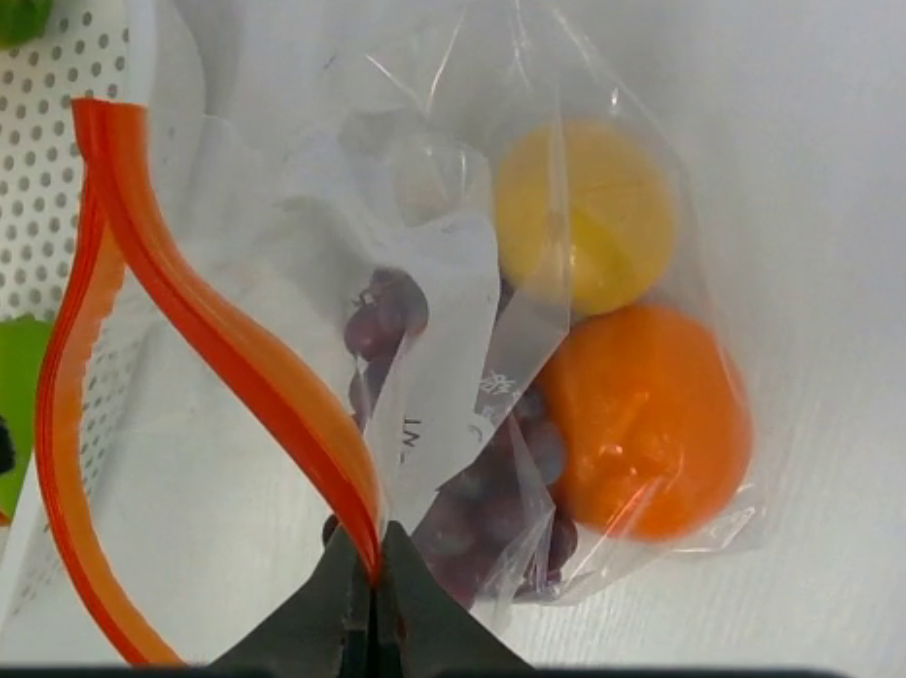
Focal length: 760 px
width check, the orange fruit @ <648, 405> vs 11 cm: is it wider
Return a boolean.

false

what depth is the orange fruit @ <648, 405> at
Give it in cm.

25.6 cm

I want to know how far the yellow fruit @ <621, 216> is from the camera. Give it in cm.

26.8 cm

